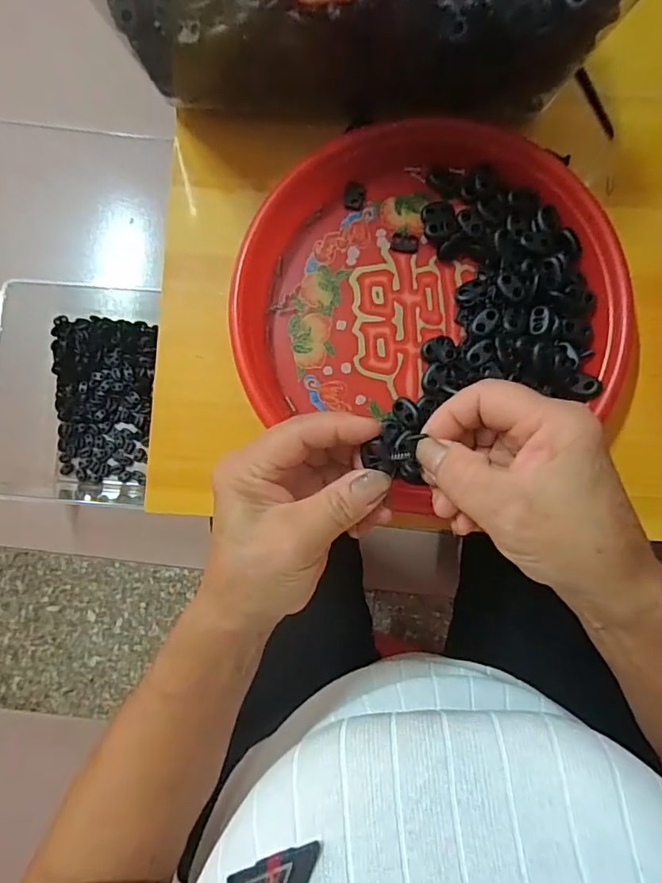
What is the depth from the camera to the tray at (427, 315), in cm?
32.1
